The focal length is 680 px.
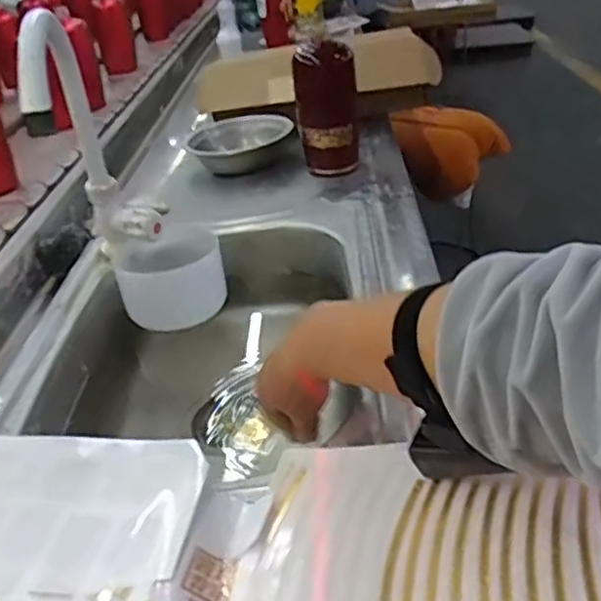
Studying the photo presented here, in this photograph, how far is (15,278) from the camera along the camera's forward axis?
2.519ft

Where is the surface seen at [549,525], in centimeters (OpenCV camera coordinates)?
(14.3, 12.9, 38.5)

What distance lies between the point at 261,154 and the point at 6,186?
382 millimetres

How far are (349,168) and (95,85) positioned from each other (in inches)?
26.28

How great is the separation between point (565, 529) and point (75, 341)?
1.700ft

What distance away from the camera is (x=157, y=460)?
46.1cm

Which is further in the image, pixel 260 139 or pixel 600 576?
pixel 260 139

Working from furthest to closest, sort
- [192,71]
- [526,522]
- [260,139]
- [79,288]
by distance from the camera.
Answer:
[192,71], [260,139], [79,288], [526,522]

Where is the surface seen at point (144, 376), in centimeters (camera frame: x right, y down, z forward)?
(-19.0, 9.2, 82.7)

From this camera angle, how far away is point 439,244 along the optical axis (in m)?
2.119

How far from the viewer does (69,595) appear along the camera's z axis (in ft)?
1.321

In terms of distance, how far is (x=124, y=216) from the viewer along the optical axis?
0.779 meters

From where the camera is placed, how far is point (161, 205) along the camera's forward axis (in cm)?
91.5

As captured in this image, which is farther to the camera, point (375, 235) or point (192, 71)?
point (192, 71)

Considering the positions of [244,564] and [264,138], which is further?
[264,138]

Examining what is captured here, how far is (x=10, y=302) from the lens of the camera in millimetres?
756

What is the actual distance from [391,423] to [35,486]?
0.255 meters

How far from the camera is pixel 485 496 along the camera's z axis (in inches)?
16.20

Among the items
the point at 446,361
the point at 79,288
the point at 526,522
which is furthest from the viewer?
the point at 79,288

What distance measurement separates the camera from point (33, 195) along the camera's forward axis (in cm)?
95.9

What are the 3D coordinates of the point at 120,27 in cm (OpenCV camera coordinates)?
(-43.5, -66.0, 165.1)

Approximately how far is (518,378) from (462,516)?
0.463 feet

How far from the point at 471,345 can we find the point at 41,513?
0.307m
